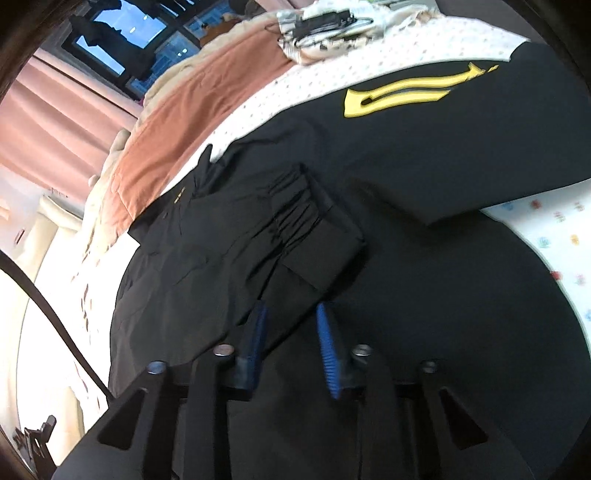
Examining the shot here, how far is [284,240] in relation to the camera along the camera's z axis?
0.509ft

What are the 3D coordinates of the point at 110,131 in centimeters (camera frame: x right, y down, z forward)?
(-106.7, -67.8, 93.6)

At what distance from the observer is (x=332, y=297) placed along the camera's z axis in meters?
0.120

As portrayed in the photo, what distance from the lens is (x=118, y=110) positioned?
0.857 metres

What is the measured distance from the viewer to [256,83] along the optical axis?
1.545 feet

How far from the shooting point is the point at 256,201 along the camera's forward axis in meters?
0.186

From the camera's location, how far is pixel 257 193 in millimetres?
189

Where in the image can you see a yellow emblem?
[402,94]

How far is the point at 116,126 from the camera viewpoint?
3.036 ft

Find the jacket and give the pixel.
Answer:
[424, 277]

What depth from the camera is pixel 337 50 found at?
29.9 cm

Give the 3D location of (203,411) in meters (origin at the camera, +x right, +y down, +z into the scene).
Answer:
(-0.022, 0.042, 0.044)
